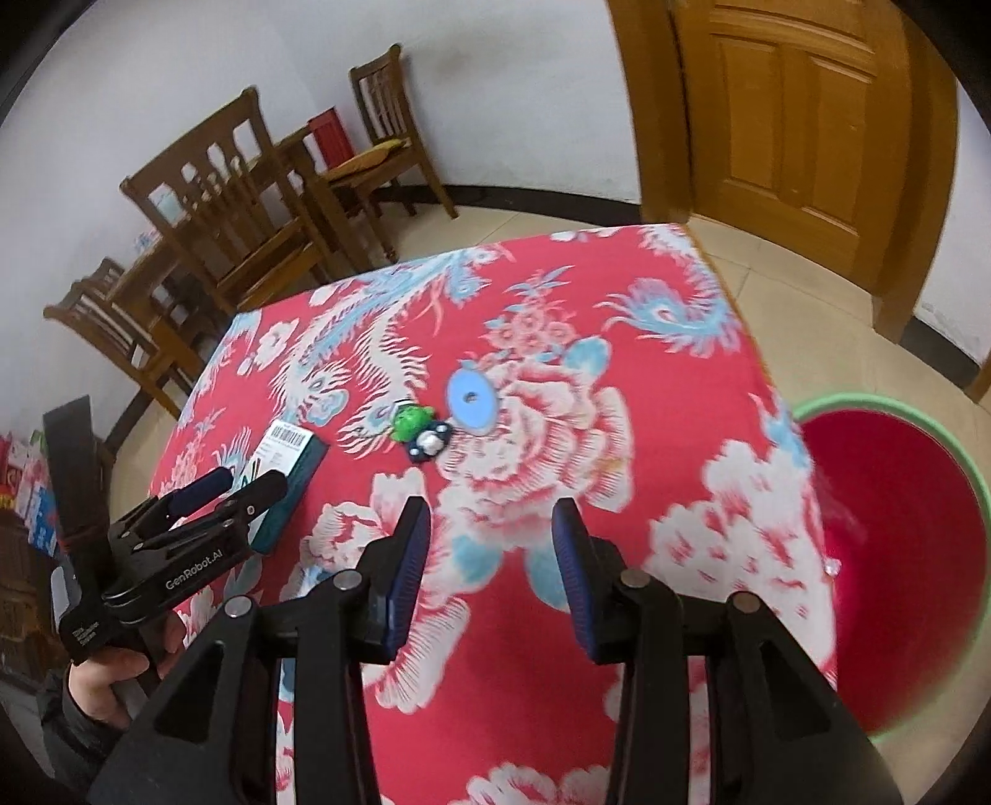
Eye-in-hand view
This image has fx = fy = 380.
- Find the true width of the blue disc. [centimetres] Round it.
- 3 centimetres.
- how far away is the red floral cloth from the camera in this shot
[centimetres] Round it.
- 20 centimetres.
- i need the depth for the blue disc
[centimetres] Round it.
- 23 centimetres.
